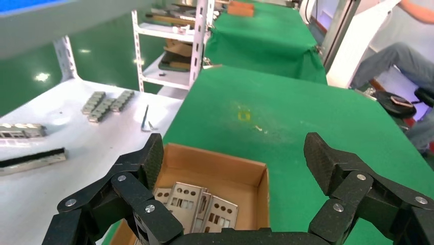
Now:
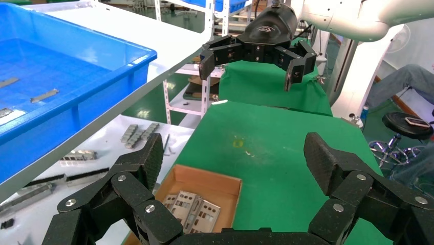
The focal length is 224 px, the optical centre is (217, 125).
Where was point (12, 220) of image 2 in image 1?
out of view
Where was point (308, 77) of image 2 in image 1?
[307, 46]
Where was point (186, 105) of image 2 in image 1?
[163, 76]
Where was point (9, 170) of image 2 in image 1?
out of view
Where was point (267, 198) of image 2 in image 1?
[297, 188]
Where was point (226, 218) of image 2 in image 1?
[248, 221]
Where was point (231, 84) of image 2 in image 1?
[219, 51]
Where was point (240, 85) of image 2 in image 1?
[229, 53]
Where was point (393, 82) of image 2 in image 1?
[380, 61]
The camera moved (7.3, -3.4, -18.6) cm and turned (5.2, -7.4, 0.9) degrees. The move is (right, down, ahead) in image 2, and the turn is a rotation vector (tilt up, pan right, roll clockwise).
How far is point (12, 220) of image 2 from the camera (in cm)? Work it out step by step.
Same point in image 1: out of view, so can't triangulate
Depth: about 56.9 cm
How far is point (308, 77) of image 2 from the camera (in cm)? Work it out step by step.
Same point in image 1: (307, 46)
Lens distortion: small
With the camera's turn undone = (307, 46) rotated by (-5.2, 7.4, -0.9) degrees = (338, 62)
Disparity in x = 338 - 308 = 30 px
Pixels from centre = 338 - 217 = 121 px
Depth = (focal length * move right - pixels from centre * move ahead) / disparity = (224 * 7.3 - 121 * (-18.6)) / 30 = (1635.2 - (-2250.6)) / 30 = 3885.8 / 30 = 129.5 cm
